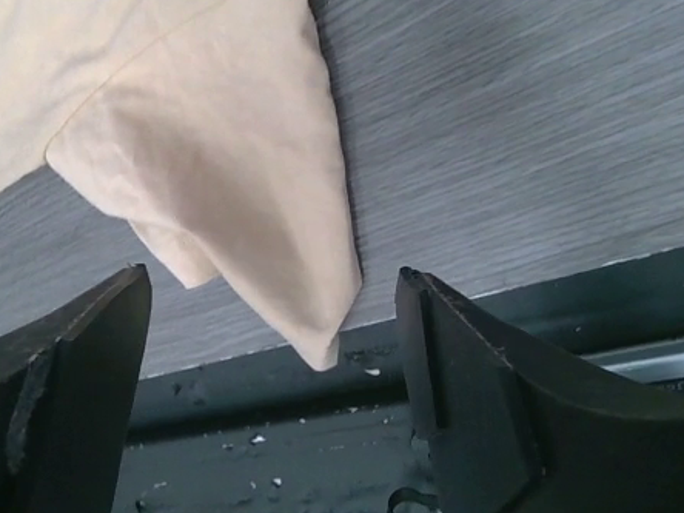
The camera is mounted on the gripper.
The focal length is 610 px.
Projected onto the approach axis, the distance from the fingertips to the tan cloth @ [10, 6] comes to 0.184 m.
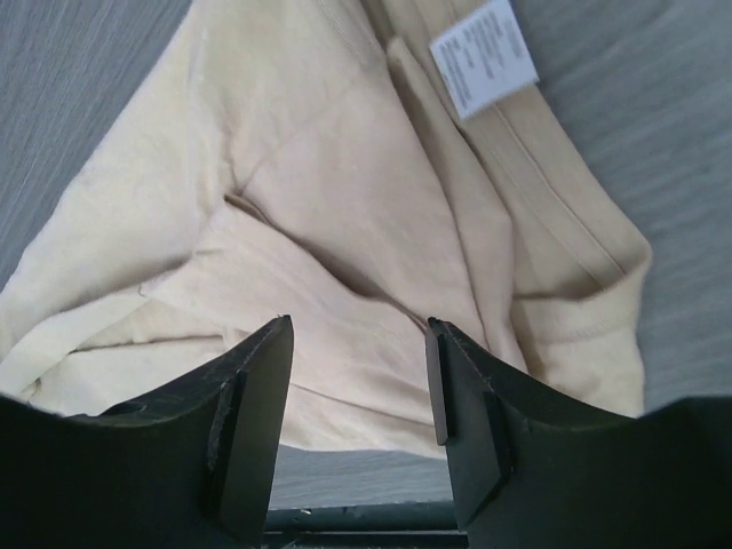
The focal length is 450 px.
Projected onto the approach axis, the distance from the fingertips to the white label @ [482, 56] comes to 0.075 m.
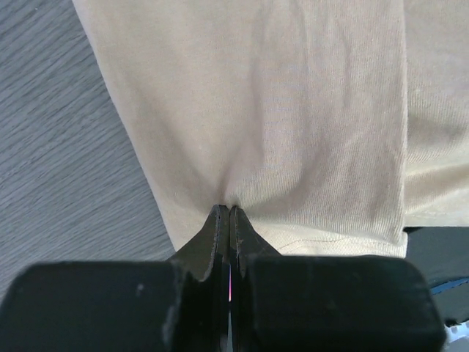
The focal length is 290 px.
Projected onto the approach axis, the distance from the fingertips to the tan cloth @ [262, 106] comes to 0.025 m.
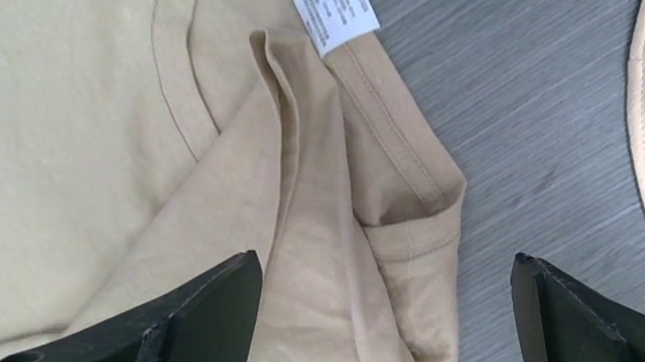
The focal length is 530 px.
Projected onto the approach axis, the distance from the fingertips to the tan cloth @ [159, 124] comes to 0.111 m.
